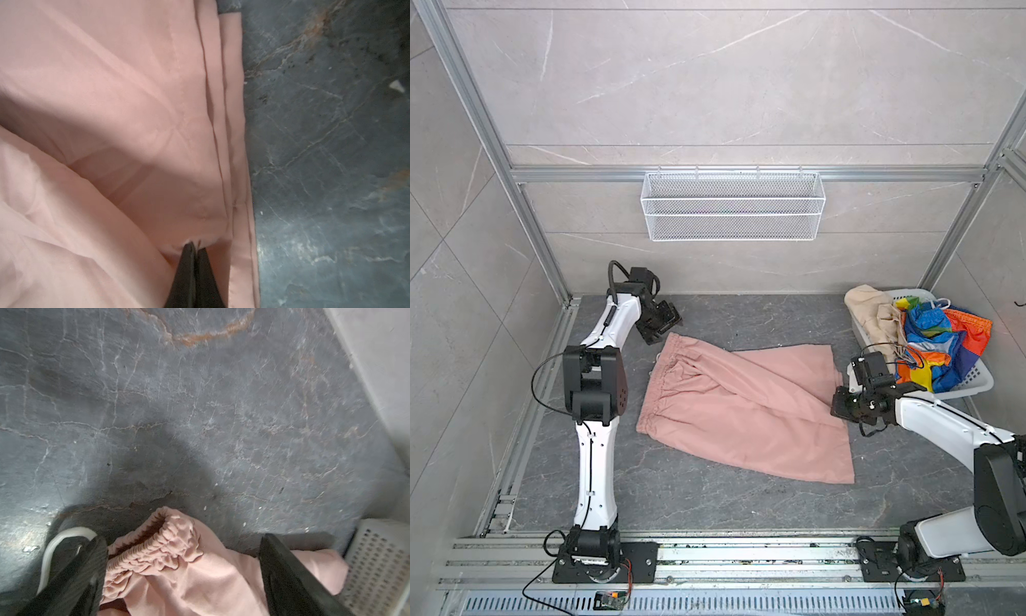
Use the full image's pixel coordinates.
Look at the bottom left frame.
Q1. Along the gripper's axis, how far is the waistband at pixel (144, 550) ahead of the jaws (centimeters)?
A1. 2.8

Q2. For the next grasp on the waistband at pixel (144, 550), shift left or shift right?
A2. left

